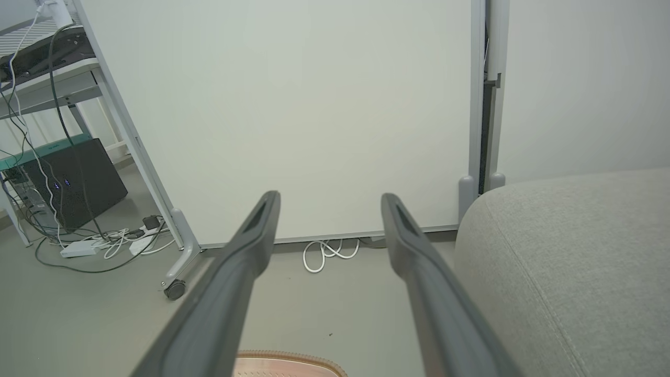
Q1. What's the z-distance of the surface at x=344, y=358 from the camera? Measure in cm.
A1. I'd estimate 57.3 cm.

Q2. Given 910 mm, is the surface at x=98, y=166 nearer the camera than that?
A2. No

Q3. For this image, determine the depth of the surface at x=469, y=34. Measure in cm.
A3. Maybe 56.1 cm.

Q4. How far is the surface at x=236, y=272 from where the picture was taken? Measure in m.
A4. Roughly 0.072 m from the viewpoint.

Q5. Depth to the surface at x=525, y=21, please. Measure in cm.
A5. Depth: 53.3 cm.

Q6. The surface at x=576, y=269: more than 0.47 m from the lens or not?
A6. No

